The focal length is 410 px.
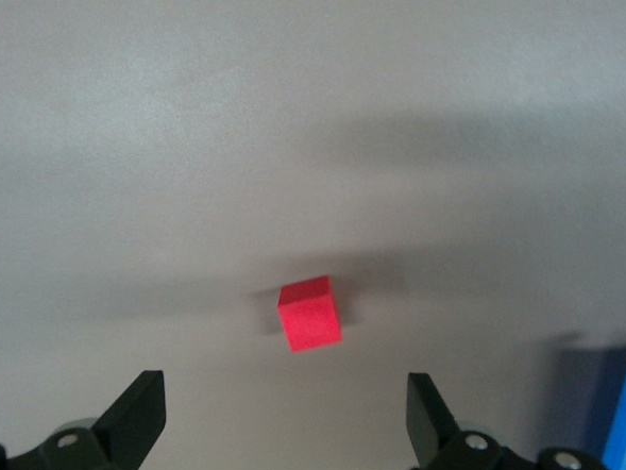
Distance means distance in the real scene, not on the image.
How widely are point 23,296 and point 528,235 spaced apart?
35.6 centimetres

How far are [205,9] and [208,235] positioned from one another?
138 mm

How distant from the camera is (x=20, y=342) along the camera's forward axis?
0.302 m

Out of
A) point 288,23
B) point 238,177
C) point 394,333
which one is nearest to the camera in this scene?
point 288,23

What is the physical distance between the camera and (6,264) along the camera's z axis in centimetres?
28.6

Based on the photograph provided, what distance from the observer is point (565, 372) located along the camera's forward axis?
30.1 centimetres

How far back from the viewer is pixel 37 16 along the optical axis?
0.800ft

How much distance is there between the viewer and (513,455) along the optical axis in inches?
4.17

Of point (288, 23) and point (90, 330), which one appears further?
point (90, 330)

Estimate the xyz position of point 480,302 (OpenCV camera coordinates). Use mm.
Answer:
(118, 48, 288)

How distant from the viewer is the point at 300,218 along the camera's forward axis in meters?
0.274

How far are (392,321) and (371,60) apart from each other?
0.572ft

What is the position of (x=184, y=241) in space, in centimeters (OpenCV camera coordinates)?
(-8.8, 0.5, 28.0)

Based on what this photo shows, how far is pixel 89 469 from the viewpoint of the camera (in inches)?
3.51

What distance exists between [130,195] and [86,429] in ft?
0.621

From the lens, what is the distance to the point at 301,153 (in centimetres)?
26.3

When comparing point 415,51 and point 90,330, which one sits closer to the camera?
point 415,51

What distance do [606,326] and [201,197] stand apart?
0.978 ft

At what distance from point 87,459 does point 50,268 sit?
0.768ft

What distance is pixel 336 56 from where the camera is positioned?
24.7 centimetres

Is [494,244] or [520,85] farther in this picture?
[494,244]

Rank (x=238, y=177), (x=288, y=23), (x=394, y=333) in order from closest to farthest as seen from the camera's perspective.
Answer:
(x=288, y=23)
(x=238, y=177)
(x=394, y=333)

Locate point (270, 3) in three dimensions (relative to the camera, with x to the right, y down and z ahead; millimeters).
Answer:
(-25, -134, 240)
